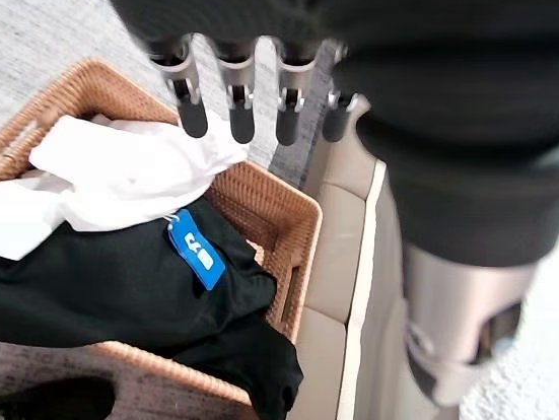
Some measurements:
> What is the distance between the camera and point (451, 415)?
I'd say 13.3 inches.
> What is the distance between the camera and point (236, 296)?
I'd say 17.2 inches.
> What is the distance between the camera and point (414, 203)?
I'd say 2.9 inches.
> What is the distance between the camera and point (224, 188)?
I'd say 19.8 inches.
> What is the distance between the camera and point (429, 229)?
I'd say 3.0 inches.
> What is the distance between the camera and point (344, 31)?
I'd say 2.5 inches.
